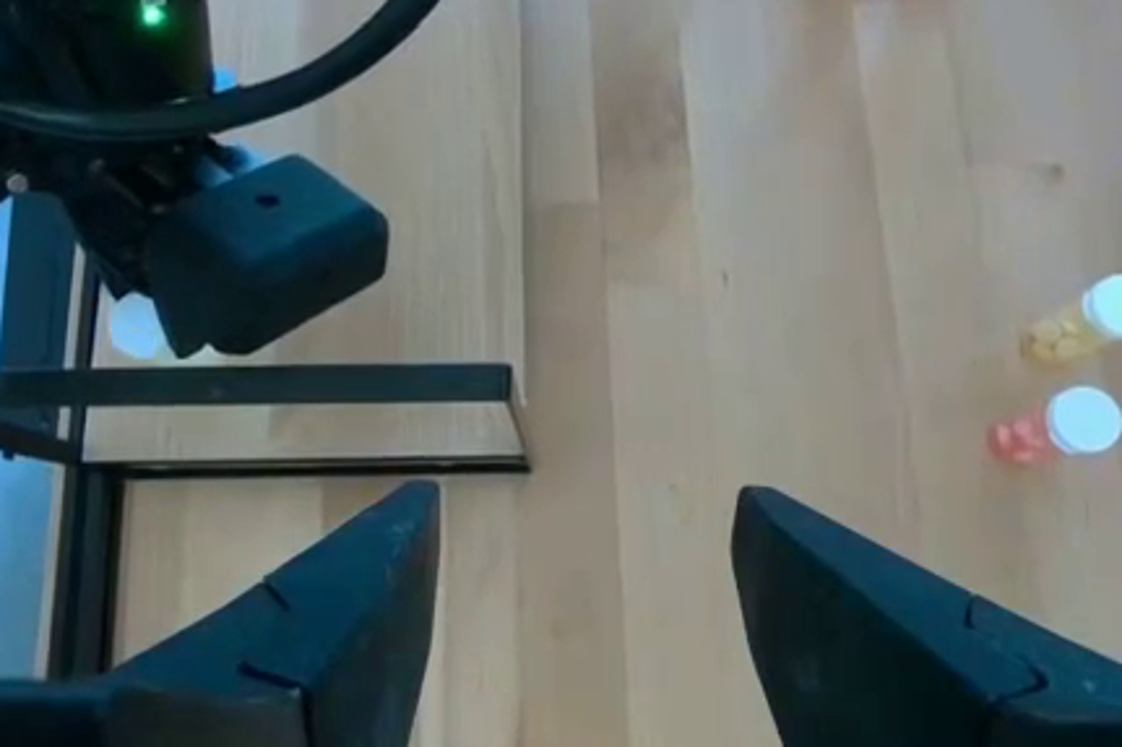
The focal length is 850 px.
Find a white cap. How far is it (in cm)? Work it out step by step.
Pixel: (1084, 412)
Edge pixels: (1085, 386), (1085, 454)
Apparent size = 454 - 386 = 68 px
Physical size: about 2.8 cm
Depth = focal length * physical size / apparent size = 850 * 2.8 / 68 = 35.0 cm
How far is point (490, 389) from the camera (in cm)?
23.3
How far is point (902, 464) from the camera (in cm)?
40.2
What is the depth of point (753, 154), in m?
0.447
